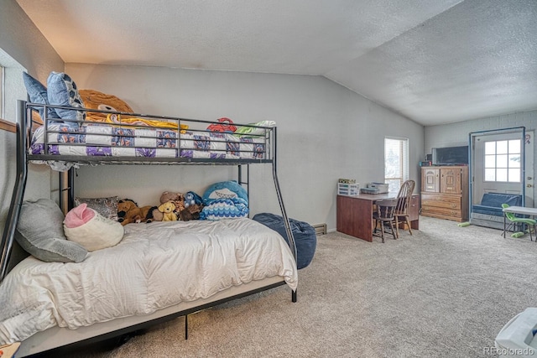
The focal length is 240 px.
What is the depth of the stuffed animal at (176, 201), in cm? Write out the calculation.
Edges: (160, 202), (184, 202)
Real span ≈ 29.1 cm
Apparent span = 184 - 160 = 24 px
Distance = focal length × real span / apparent span = 240 × 29.1 / 24 = 291.0 cm
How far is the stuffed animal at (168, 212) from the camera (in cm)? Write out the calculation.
Edges: (168, 200), (168, 221)
Real span ≈ 23.5 cm
Apparent span = 221 - 200 = 21 px
Distance = focal length × real span / apparent span = 240 × 23.5 / 21 = 268.6 cm
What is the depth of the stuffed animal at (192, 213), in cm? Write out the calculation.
Edges: (178, 213), (202, 209)
Real span ≈ 28.1 cm
Apparent span = √((202 - 178)² + (213 - 209)²) = 24 px
Distance = focal length × real span / apparent span = 240 × 28.1 / 24 = 281.0 cm
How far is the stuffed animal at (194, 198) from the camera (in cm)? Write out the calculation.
Edges: (184, 200), (203, 200)
Real span ≈ 22.8 cm
Apparent span = 203 - 184 = 19 px
Distance = focal length × real span / apparent span = 240 × 22.8 / 19 = 288.0 cm
